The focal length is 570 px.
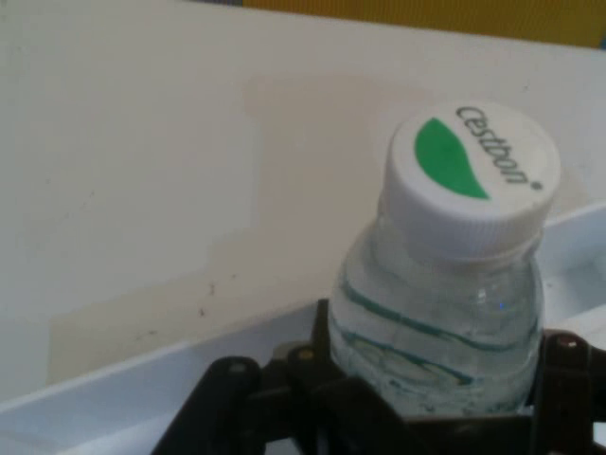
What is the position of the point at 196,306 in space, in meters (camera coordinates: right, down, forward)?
(-0.058, 0.043, 0.311)

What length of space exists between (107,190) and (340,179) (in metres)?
0.142

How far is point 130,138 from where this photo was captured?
36.8 cm

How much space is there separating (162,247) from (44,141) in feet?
0.369

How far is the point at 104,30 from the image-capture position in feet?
1.364

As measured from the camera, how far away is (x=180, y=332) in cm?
30.4

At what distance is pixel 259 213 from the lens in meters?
0.341

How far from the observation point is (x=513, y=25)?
42.5cm

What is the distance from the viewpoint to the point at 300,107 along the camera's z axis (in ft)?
1.252

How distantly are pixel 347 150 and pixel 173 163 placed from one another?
0.359ft

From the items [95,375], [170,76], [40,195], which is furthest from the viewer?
[170,76]

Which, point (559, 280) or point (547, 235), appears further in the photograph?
point (559, 280)

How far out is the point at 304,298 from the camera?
31.4cm

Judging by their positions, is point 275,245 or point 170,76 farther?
point 170,76

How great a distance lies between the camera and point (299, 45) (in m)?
0.410

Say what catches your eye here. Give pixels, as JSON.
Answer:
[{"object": "bottle", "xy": [445, 314]}]

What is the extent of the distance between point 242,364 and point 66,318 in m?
0.210

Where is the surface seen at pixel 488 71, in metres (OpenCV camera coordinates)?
(0.127, -0.107, 0.398)
